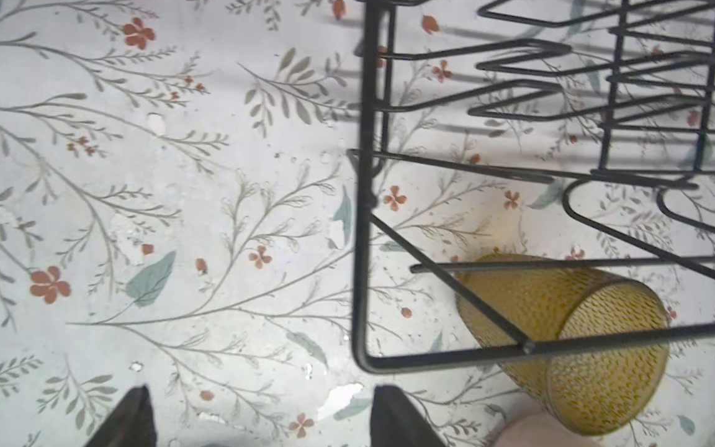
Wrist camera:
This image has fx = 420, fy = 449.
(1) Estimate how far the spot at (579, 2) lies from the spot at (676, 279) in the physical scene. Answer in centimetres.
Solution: 19.9
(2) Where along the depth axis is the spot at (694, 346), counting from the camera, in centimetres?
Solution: 37.1
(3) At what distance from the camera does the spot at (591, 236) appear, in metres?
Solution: 0.311
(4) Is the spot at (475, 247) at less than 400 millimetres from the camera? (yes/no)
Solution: yes
